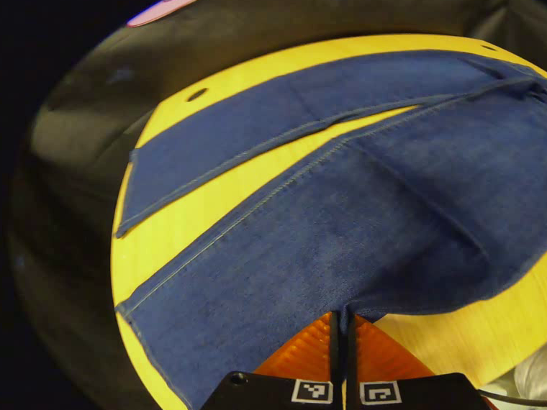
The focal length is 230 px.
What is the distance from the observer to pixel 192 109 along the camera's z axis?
0.448 meters

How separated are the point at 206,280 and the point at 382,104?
11.32 inches

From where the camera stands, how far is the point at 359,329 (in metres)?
0.103

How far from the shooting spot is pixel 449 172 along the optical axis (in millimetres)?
153

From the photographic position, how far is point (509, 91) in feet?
0.563

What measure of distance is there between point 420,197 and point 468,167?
2.52 inches

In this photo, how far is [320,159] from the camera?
0.689ft

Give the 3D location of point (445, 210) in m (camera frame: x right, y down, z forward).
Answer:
(0.128, 0.002, 0.138)

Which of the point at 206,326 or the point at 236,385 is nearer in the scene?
the point at 236,385

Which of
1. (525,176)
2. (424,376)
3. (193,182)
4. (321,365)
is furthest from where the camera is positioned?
(193,182)

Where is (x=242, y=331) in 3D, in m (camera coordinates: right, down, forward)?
(-0.032, 0.106, 0.152)

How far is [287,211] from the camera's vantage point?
19.2 centimetres

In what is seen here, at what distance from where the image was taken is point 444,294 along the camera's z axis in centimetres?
11.0

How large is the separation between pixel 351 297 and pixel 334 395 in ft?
0.297

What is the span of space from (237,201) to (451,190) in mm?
196

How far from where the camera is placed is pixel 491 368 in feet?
0.207

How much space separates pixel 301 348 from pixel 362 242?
9.5 cm

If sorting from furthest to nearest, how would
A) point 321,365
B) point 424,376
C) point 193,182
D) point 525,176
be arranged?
point 193,182, point 525,176, point 321,365, point 424,376

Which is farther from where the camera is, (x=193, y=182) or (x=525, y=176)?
(x=193, y=182)

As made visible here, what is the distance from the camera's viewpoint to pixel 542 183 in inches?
4.06

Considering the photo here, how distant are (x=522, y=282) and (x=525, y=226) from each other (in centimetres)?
5.4

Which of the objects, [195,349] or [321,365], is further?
[195,349]

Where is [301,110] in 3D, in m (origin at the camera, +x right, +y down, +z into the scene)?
(0.027, -0.140, 0.277)
